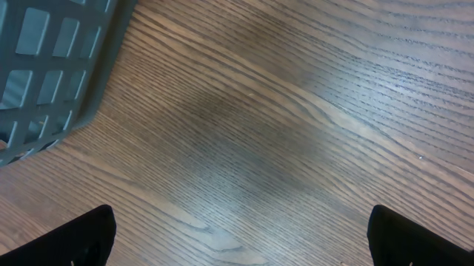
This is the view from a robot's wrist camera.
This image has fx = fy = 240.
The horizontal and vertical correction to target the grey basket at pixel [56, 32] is 10.9 centimeters left and 6.4 centimeters up.
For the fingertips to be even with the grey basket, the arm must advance 8.4 centimeters.
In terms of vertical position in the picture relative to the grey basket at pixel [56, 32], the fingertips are further down.
